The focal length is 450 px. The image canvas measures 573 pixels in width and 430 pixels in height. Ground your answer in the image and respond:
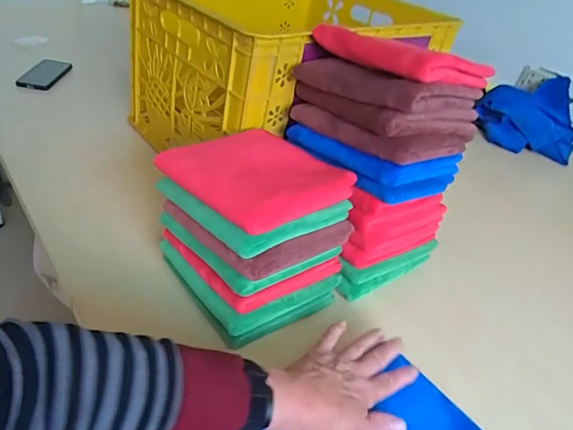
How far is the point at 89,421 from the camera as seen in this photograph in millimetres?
300

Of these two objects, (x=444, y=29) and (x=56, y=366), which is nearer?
(x=56, y=366)

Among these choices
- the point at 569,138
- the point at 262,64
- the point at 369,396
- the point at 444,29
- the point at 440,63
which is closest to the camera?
the point at 369,396

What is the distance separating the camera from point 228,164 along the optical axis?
19.17 inches

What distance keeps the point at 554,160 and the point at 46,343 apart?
47.96 inches

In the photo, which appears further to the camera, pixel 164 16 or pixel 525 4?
pixel 525 4

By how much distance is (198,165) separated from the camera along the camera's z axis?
0.485 m

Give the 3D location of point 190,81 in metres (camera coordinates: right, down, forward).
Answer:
(-0.155, -0.213, 0.694)

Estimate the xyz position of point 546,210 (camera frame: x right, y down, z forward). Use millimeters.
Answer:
(496, -12, 960)

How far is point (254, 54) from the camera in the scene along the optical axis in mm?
562

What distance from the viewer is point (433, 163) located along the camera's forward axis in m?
0.587

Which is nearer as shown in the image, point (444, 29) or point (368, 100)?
point (368, 100)

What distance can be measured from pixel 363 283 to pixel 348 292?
0.023 meters

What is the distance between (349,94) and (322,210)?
0.151 metres

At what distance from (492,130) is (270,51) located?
84.9 cm

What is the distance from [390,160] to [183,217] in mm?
246

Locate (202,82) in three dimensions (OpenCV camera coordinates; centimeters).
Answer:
(-12.9, -20.2, 66.4)

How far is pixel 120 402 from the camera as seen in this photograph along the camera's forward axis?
31.2cm

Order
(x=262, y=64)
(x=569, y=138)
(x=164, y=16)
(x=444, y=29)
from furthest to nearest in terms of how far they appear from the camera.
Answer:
(x=569, y=138) → (x=444, y=29) → (x=164, y=16) → (x=262, y=64)

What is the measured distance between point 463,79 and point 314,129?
18.1cm

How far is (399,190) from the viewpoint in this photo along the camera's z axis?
55.7 cm

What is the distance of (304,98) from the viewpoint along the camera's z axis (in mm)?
635

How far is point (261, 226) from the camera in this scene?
17.02 inches
